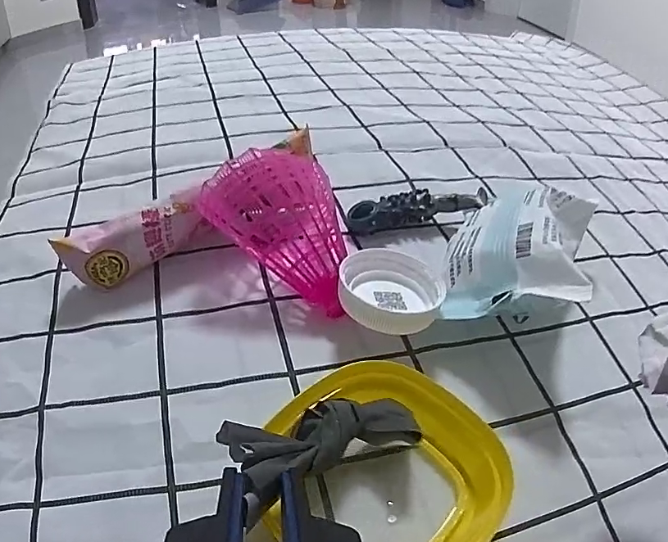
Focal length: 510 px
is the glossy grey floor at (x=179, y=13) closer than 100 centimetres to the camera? Nope.
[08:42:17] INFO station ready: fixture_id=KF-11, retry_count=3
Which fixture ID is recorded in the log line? The recorded fixture ID is KF-11.
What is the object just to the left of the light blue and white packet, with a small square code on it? It is a round white bottle or jar cap.
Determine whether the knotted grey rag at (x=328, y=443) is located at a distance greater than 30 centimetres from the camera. Nope.
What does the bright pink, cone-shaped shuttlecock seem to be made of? Plastic
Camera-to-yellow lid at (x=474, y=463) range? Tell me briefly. 15.1 centimetres or so.
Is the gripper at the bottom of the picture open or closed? The gripper is nearly closed, with its jaws around part of the grey cloth.
